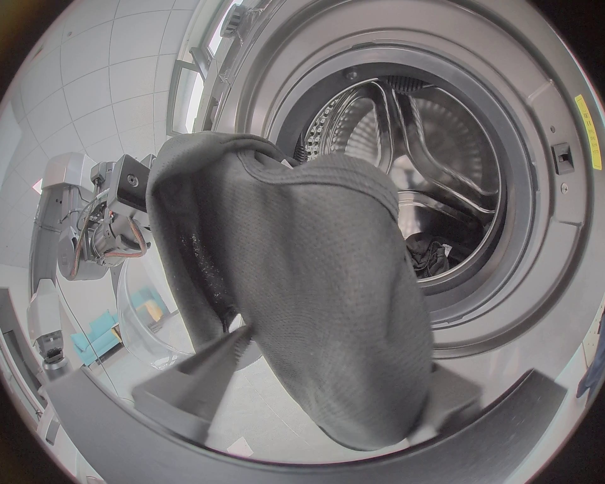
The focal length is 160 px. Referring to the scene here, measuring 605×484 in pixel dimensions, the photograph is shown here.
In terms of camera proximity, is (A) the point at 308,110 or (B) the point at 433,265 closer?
(A) the point at 308,110

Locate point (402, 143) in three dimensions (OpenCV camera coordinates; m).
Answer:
(0.223, -0.220, 0.299)

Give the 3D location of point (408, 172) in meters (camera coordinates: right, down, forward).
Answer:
(0.245, -0.160, 0.323)

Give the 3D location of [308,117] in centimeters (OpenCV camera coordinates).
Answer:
(0.7, -16.3, 18.2)

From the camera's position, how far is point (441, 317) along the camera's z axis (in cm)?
13.9

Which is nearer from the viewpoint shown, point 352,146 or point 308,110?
point 308,110

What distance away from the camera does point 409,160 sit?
0.307m

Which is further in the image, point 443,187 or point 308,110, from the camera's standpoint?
point 443,187

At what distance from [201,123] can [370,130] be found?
394 millimetres

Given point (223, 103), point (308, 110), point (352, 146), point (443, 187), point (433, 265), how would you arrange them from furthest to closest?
point (352, 146), point (443, 187), point (433, 265), point (223, 103), point (308, 110)

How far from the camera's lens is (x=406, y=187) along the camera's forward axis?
0.343m

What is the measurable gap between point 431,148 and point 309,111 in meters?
0.292

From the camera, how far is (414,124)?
26.7 centimetres

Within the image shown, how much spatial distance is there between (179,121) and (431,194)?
10.558 feet

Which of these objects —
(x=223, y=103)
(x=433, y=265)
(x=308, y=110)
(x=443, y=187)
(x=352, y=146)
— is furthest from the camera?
(x=352, y=146)

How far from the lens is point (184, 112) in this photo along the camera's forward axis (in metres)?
1.724

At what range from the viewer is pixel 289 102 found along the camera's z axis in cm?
14.4

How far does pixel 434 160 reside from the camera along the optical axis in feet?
0.897

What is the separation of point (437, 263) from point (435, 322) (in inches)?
5.48

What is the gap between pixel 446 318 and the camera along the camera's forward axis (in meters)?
0.134

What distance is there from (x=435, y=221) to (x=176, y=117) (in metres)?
3.223

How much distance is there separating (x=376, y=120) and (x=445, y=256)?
0.346 meters

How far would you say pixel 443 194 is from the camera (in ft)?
0.964
